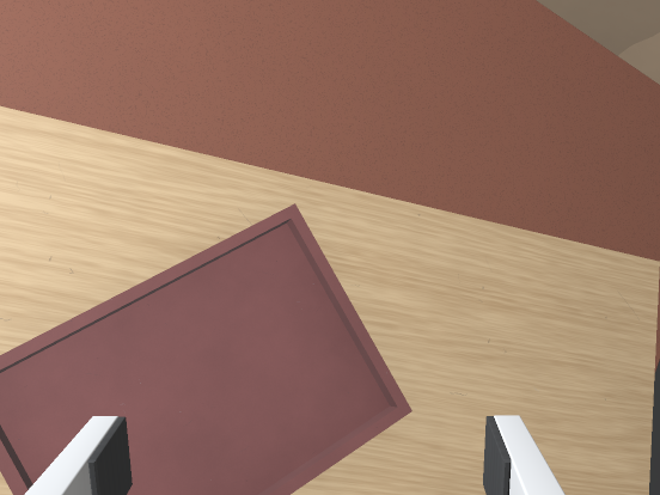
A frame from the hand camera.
Would a 6.1 in advance of the TCP along its approach vector fall short of the tray near (201, 383)?
yes
Would a 6 in advance of the TCP along its approach vector fall short of the spot at pixel (147, 218)?
yes
Would a 5 in advance of the TCP along its approach vector fall short of the spot at pixel (60, 115)?
yes
Would a 9 in advance of the TCP along its approach vector fall short of the spot at pixel (372, 105)?
yes
From the jaws, how far left or right is the spot at pixel (147, 218)? In inches, please.
5.1 to the left
Which one, up or down in the camera frame, makes the tool point straight at the spot at pixel (372, 105)?
up
Is the tray near (201, 383) left or right of the gripper, and by how much? In inches, please.
3.6 to the left
